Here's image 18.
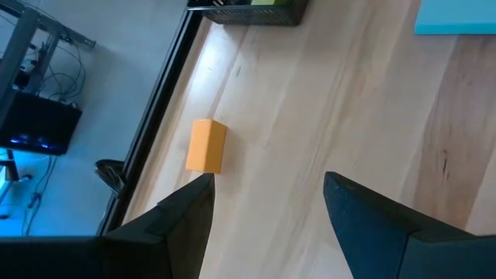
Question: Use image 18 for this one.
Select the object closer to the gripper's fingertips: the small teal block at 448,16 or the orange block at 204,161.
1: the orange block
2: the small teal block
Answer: 1

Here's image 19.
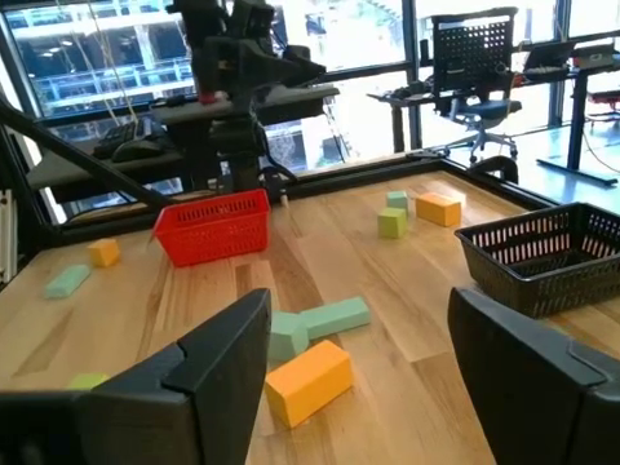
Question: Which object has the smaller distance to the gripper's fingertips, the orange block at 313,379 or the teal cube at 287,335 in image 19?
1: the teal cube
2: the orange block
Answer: 2

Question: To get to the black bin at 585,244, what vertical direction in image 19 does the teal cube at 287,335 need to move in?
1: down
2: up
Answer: 2

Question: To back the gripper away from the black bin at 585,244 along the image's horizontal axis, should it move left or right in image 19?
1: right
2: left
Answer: 2

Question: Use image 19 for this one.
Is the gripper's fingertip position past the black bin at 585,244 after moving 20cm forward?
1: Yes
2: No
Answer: 2

